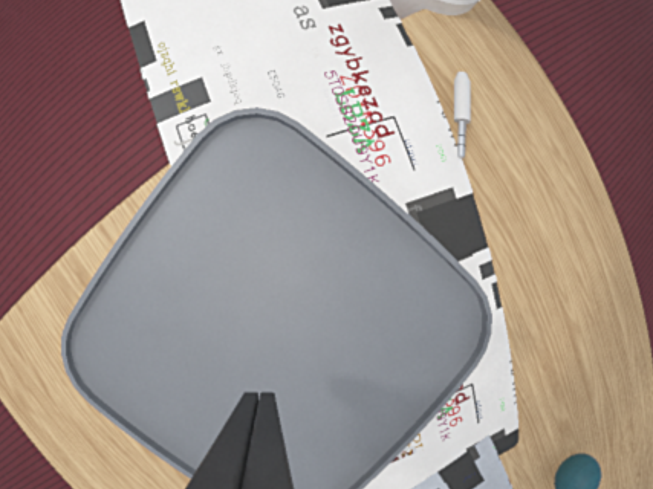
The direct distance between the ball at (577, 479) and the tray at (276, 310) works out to 35.2 cm.
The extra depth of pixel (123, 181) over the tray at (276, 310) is 74.3 cm.
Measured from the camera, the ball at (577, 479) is 26.4 cm away.
